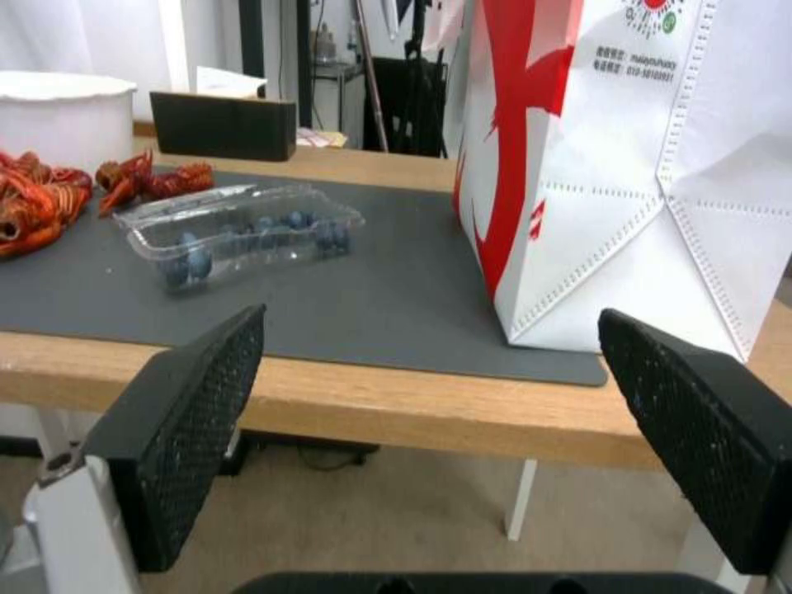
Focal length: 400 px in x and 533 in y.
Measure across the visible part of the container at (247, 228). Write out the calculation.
True size: about 20.2 cm
Edges: (135, 252), (349, 207)
Size in pixels = sqrt((349 - 135)^2 + (252 - 207)^2) = 219 px
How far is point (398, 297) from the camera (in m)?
0.36
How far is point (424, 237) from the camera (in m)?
0.48
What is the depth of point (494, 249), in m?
0.34
